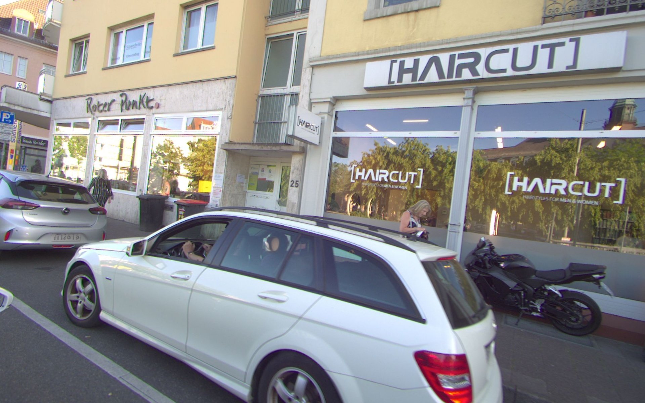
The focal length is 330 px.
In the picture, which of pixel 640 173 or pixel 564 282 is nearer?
pixel 564 282

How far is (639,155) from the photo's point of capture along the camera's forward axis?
852 centimetres

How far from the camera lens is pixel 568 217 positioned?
918 cm

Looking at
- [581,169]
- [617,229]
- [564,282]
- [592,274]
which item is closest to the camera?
[592,274]

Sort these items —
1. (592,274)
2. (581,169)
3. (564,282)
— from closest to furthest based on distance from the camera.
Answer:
(592,274) → (564,282) → (581,169)

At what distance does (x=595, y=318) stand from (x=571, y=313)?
300mm

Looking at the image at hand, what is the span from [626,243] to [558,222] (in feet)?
5.09

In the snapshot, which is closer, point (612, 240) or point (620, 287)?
point (620, 287)

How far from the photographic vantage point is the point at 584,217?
9.02 meters

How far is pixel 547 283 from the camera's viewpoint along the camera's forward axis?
4603 millimetres

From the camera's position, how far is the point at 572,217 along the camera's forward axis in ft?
30.0

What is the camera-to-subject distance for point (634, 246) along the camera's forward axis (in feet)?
25.9

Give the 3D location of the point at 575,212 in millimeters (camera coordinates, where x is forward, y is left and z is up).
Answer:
(9123, -6938, -37)

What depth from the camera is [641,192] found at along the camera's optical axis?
8473 millimetres

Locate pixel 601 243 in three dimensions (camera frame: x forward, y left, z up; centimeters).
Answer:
(863, -722, -83)

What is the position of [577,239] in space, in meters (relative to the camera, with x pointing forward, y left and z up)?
(9.06, -6.94, -0.76)

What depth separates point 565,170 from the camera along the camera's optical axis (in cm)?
930

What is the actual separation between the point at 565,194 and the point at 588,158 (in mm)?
5264

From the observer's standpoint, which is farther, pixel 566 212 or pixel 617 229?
pixel 566 212

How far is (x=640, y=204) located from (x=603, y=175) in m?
1.05

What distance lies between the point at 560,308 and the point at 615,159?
21.8ft

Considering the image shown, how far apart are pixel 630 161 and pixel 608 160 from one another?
0.44 meters

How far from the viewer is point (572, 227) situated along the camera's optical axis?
30.0 feet
